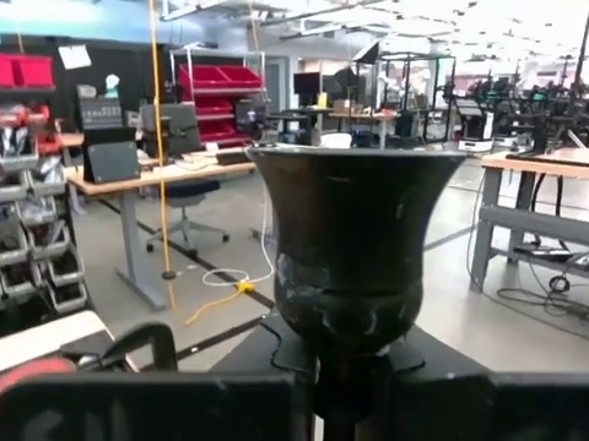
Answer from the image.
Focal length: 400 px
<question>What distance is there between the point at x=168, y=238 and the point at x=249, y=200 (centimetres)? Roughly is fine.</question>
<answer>128 centimetres</answer>
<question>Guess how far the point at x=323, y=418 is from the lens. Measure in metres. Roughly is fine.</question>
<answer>0.07 metres</answer>
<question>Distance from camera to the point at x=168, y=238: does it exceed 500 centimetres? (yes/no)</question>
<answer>No</answer>
